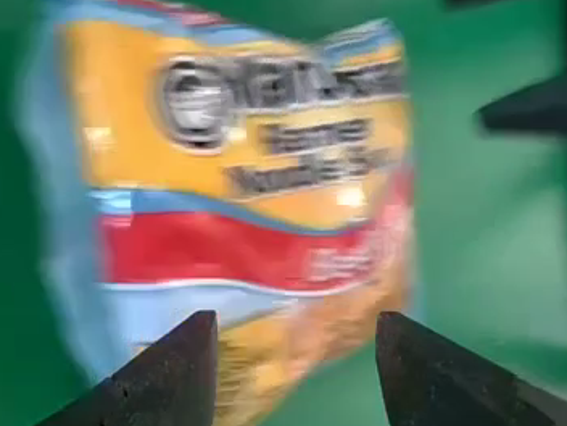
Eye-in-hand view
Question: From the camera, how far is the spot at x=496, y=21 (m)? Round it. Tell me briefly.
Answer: I'd say 0.32 meters.

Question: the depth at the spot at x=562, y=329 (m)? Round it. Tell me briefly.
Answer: Roughly 0.42 meters.

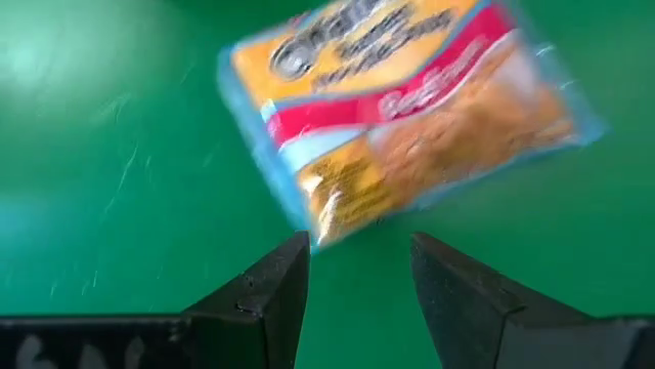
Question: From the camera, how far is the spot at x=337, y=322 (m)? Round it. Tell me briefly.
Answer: I'd say 0.17 meters.

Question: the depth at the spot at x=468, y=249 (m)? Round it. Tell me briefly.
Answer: Roughly 0.17 meters.

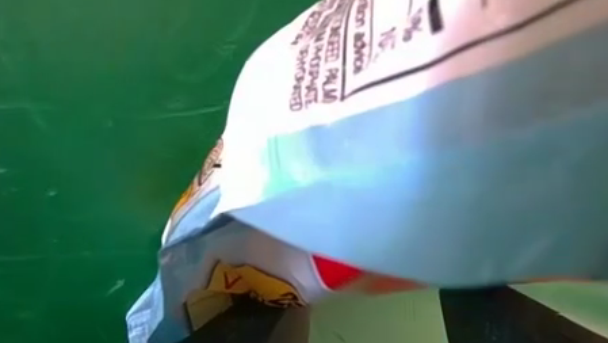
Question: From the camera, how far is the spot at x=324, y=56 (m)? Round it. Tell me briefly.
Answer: I'd say 0.07 meters.

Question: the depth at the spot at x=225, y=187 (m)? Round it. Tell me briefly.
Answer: Roughly 0.08 meters.

